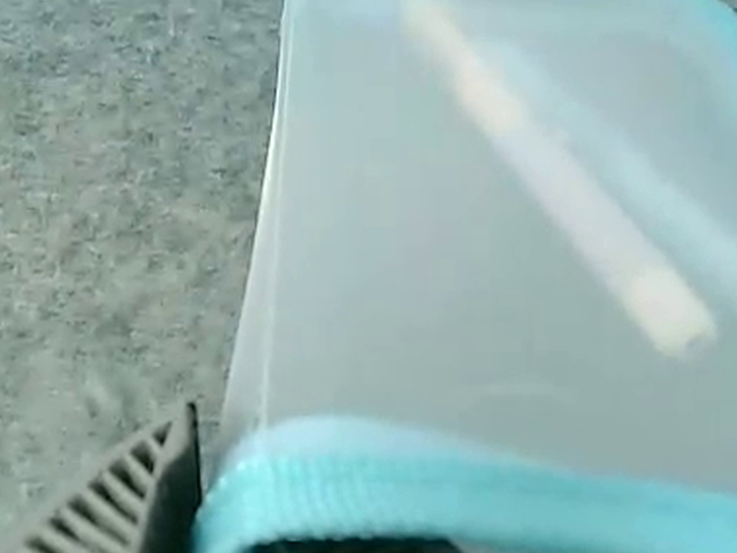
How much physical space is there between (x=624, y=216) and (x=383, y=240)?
0.05m

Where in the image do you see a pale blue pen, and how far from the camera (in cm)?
[724,261], 19.1 cm

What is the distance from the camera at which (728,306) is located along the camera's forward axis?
0.19 m

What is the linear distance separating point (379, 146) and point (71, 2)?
3.71 inches

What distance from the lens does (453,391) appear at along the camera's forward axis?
0.552 ft

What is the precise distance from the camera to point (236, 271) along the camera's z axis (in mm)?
189

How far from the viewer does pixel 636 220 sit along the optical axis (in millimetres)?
193

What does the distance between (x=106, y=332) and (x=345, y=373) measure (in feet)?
0.17

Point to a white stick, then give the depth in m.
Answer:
[555, 181], 0.197 m

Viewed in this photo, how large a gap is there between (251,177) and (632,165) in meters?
0.08

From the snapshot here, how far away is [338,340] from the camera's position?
168 mm

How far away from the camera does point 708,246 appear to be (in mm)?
192

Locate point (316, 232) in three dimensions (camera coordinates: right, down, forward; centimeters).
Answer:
(-1.1, -0.9, 18.2)

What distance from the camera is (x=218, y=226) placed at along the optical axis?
0.20m

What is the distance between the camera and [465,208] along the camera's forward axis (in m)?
0.19

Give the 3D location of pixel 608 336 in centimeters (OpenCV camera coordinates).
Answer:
(4.7, 1.2, 17.9)
